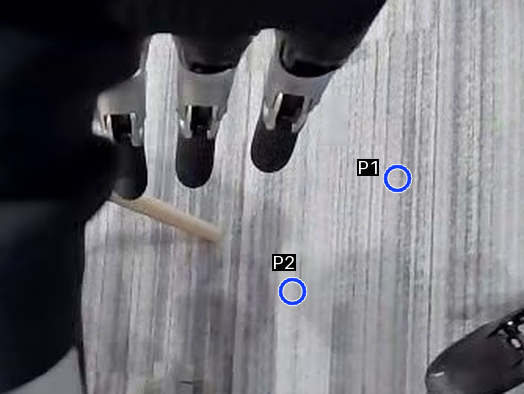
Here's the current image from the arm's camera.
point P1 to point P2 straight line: 20 centimetres
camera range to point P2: 67 centimetres
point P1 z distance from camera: 65 centimetres
